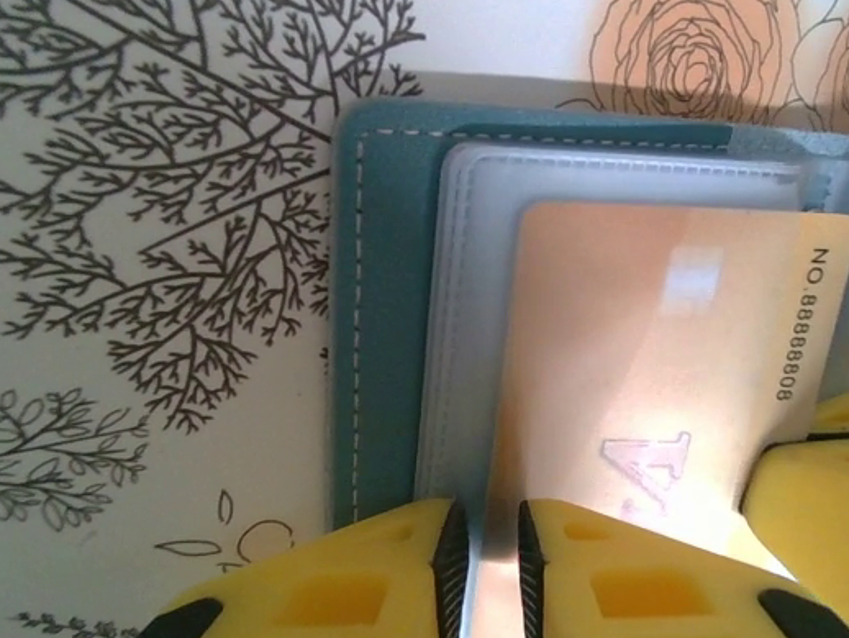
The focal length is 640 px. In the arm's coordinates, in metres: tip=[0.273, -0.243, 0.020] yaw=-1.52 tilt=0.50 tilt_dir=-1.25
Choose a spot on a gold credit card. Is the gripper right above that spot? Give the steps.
Gold credit card: at (669, 341)
Spot straight below the gripper: (489, 526)
Offset right in the image: about 0.026 m
Offset up in the image: about 0.027 m
Image right, in the arm's axes = (cos(yaw), sin(yaw)) = (cos(-1.52), sin(-1.52)) = (0.051, -0.999)
Image up, in the arm's axes = (-sin(yaw), cos(yaw)) = (0.999, 0.051)
Move = offset right * image right + offset up * image up = 0.026 * (0.051, -0.999) + 0.027 * (0.999, 0.051) = (0.028, -0.025) m
Goal = tip + move = (0.273, -0.243) + (0.028, -0.025) = (0.301, -0.268) m
Length of the move = sqrt(0.028^2 + (-0.025)^2) = 0.038 m
Lined up (within 0.02 m)? 0.038 >= 0.02, so no
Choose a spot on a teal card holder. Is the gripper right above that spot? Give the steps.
Teal card holder: at (377, 309)
Spot straight below the gripper: (489, 526)
Offset right in the image: about -0.013 m
Offset up in the image: about 0.036 m
Image right, in the arm's axes = (cos(yaw), sin(yaw)) = (cos(-1.52), sin(-1.52)) = (0.051, -0.999)
Image up, in the arm's axes = (-sin(yaw), cos(yaw)) = (0.999, 0.051)
Move = offset right * image right + offset up * image up = -0.013 * (0.051, -0.999) + 0.036 * (0.999, 0.051) = (0.035, 0.015) m
Goal = tip + move = (0.273, -0.243) + (0.035, 0.015) = (0.308, -0.228) m
Length of the move = sqrt(0.035^2 + 0.015^2) = 0.038 m
Lined up (within 0.02 m)? 0.038 >= 0.02, so no
